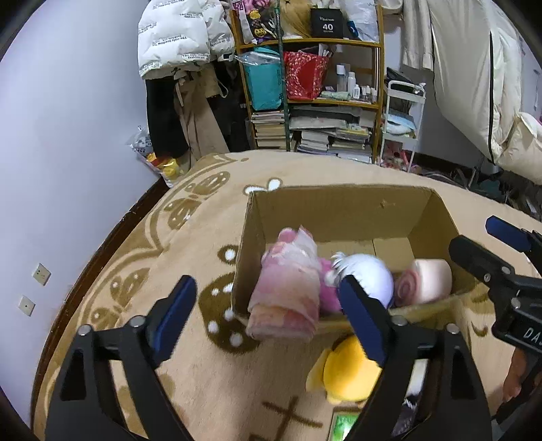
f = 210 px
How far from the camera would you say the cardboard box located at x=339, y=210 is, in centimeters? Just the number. 25.3
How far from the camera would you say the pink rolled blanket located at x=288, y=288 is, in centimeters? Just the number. 13.7
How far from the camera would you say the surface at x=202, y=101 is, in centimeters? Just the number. 89.3
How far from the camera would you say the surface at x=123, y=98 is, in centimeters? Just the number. 76.7
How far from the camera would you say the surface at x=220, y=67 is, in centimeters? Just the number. 89.0
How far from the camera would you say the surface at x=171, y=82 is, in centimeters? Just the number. 74.7
